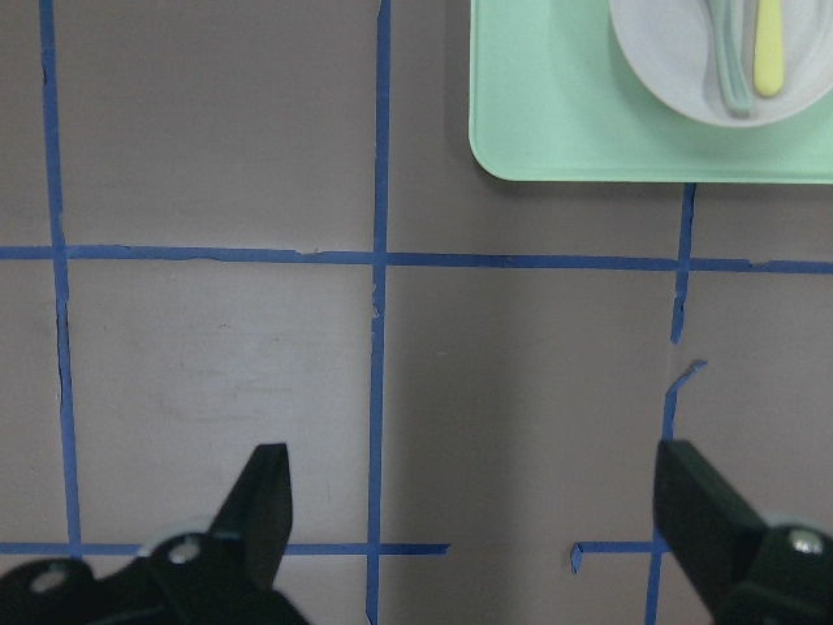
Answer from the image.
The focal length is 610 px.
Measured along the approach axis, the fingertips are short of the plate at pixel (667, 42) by 0.33 m.
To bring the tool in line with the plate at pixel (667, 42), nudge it right.
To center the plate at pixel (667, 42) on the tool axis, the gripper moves 0.16 m right and 0.17 m up.
